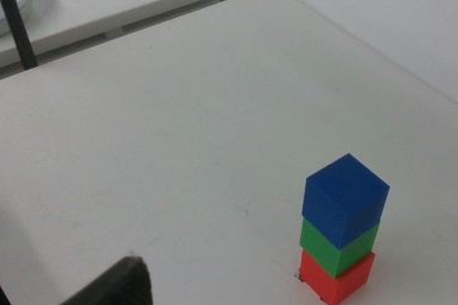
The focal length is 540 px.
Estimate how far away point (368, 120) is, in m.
0.720
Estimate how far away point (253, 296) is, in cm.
53.3
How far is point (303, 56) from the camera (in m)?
0.802
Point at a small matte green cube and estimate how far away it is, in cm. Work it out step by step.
Location: (336, 260)
Endpoints: (303, 247), (369, 252)
Size in pixels = √((369 − 303)² + (252 − 247)²) = 66 px
Real size ≈ 6.2 cm
Distance from the camera = focal length × real size / size in pixels = 540 × 6.2 / 66 = 50.7 cm
